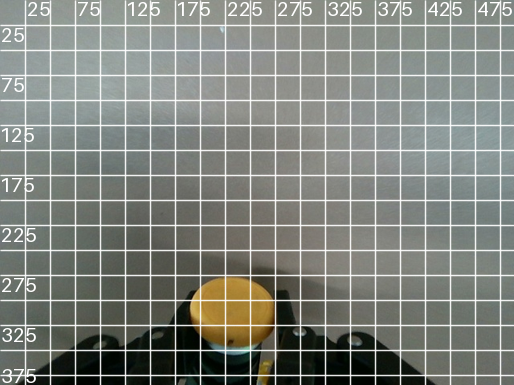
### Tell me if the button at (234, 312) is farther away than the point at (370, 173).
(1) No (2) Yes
(1) No

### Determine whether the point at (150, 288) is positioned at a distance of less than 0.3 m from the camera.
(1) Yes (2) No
(1) Yes

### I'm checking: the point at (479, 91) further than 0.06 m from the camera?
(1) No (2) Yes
(2) Yes

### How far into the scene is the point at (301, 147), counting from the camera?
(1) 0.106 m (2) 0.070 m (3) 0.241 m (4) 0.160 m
(4) 0.160 m

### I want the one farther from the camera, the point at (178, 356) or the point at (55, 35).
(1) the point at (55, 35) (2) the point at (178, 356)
(1) the point at (55, 35)

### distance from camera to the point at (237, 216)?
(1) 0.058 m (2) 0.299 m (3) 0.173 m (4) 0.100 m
(3) 0.173 m

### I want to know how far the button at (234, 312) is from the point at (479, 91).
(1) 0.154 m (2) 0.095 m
(1) 0.154 m

